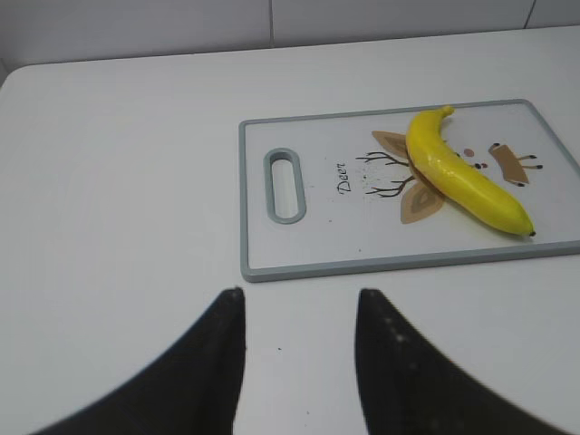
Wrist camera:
(1) What's the z-distance of the cutting board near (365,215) from the camera (cm)? Round it.
Solution: Maybe 45 cm.
(2) Gripper needs to go left or right to reach the cutting board?
Solution: I'd say right.
